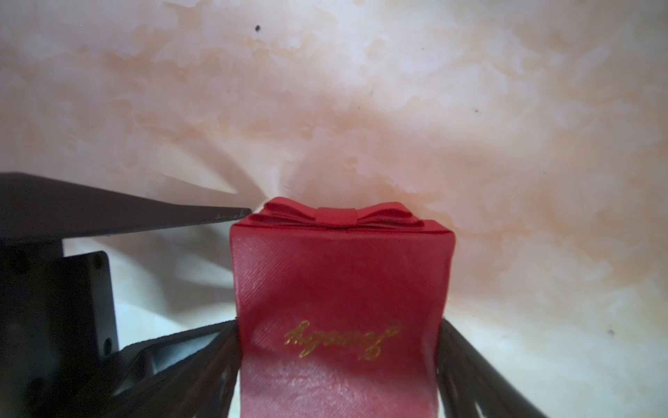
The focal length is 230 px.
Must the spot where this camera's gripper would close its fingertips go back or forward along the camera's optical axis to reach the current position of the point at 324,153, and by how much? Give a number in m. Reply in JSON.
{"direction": "forward", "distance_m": 0.028}

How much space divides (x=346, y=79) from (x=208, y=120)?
0.256 feet

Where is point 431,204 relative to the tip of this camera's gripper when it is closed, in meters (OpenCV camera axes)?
(0.049, -0.050, 0.025)

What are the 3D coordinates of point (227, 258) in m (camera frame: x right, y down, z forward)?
(-0.065, 0.032, 0.140)

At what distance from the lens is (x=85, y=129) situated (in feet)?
0.460

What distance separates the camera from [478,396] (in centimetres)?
6.9

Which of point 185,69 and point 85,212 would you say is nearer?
point 85,212

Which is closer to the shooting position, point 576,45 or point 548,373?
point 576,45

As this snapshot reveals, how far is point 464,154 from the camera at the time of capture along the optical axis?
0.377 feet

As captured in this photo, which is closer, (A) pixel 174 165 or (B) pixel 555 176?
(B) pixel 555 176

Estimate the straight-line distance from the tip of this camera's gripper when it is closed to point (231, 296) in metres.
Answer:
0.080

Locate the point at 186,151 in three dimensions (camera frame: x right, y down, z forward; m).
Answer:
(-0.085, -0.027, 0.133)

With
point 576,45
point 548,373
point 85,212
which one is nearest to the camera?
point 85,212

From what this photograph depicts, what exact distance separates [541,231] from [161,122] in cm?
21.0

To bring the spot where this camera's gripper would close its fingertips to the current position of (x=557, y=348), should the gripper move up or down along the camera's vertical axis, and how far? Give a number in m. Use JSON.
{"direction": "down", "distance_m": 0.021}

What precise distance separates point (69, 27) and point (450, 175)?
0.739 feet

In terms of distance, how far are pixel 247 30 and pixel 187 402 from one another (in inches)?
5.72

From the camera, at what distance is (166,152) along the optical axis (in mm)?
135

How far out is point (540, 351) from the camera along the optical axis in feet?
0.406

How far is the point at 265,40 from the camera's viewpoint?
0.392ft

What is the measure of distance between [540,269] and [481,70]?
97mm

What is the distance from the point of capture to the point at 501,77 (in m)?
0.109

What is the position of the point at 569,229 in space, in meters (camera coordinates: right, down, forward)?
(0.114, 0.013, 0.114)

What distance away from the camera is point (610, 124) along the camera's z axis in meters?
0.106

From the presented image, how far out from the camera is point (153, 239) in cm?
14.4

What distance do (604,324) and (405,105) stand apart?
0.473 ft

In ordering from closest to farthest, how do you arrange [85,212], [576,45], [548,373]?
[85,212], [576,45], [548,373]
